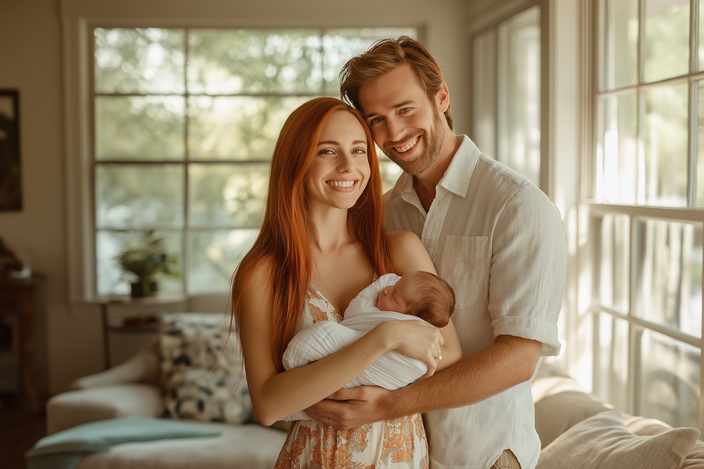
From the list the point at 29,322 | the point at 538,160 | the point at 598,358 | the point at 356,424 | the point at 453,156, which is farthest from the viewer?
the point at 29,322

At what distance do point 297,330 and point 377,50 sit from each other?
0.83m

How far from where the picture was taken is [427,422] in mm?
1410

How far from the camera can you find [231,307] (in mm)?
1435

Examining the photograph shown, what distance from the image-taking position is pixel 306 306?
4.48 feet

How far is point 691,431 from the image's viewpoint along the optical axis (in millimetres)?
1369

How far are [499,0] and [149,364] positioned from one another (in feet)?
10.8

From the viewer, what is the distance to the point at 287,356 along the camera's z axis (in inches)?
48.3

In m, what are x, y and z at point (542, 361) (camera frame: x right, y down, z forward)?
(0.89, 0.59, 2.41)

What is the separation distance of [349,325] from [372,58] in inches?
30.2

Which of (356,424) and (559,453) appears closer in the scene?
(356,424)

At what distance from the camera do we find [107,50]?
427 centimetres

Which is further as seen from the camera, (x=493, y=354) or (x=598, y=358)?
(x=598, y=358)

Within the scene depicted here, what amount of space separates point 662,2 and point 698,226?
89 cm

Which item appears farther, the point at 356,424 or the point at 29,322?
the point at 29,322

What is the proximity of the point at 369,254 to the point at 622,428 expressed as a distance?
1.02m

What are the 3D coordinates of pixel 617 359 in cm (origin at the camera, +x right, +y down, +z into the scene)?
(120, 56, 233)

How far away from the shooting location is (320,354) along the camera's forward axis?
121 centimetres

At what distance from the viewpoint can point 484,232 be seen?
137 cm

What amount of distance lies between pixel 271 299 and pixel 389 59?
2.50 feet

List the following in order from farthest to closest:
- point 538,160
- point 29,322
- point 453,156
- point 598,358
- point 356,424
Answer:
point 29,322 → point 538,160 → point 598,358 → point 453,156 → point 356,424

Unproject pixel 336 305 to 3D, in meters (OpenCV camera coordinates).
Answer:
(-0.04, 0.20, 1.42)

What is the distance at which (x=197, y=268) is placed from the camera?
14.3 feet
